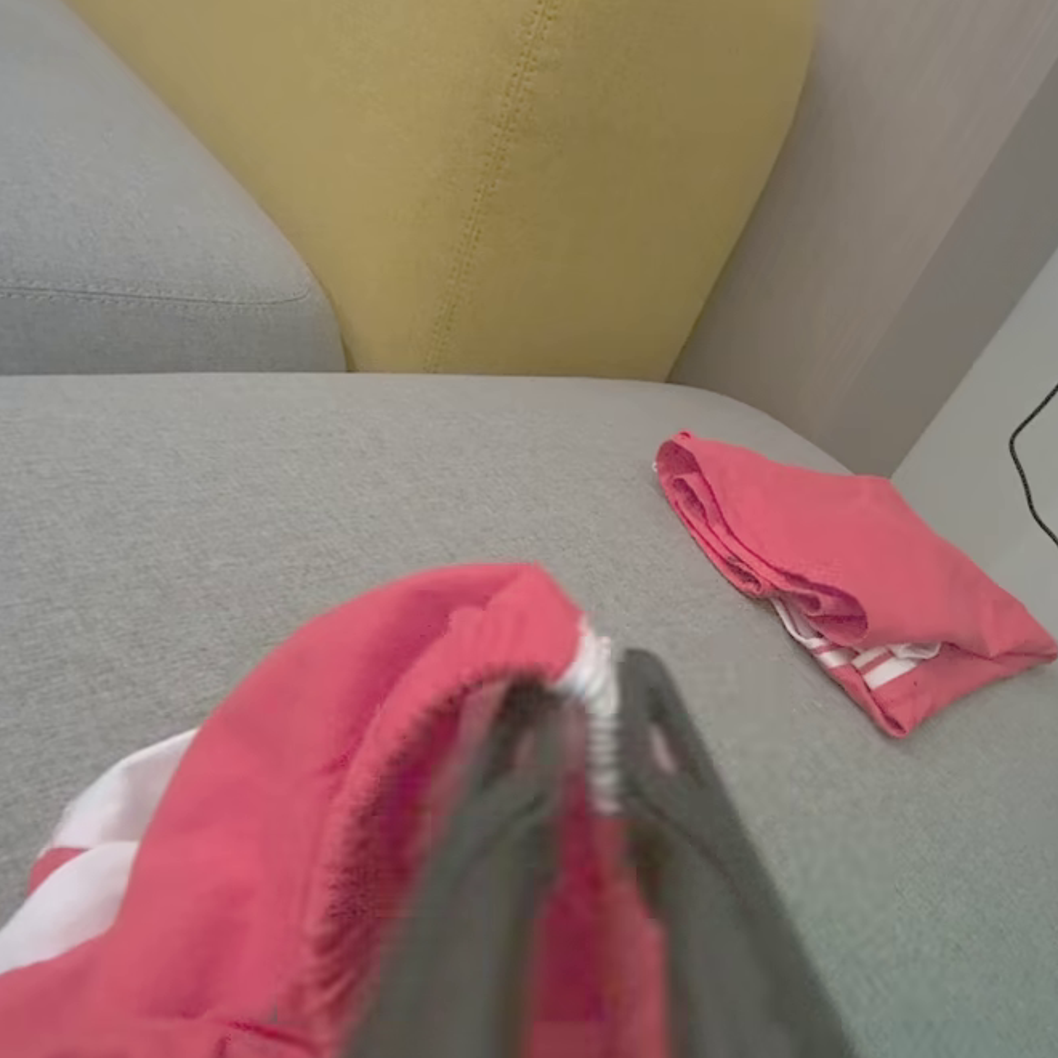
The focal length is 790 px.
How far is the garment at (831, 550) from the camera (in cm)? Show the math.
Real size ≈ 18.2 cm
Opposite edges: (717, 441), (975, 688)
Apparent size = sqrt((975 - 717)^2 + (688 - 441)^2) = 357 px
Distance = focal length * real size / apparent size = 790 * 18.2 / 357 = 40.3 cm
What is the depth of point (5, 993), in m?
0.114
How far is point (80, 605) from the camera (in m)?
0.228
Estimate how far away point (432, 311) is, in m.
0.589
